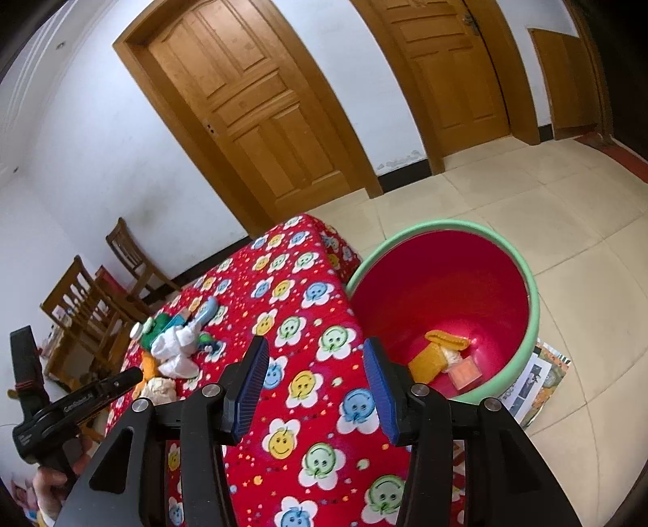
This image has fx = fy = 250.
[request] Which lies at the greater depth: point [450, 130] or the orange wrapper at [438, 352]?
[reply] Point [450, 130]
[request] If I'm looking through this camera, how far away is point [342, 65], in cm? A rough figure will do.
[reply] 97 centimeters
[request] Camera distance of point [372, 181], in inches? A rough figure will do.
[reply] 58 inches
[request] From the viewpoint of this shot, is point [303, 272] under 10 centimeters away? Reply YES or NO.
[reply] NO
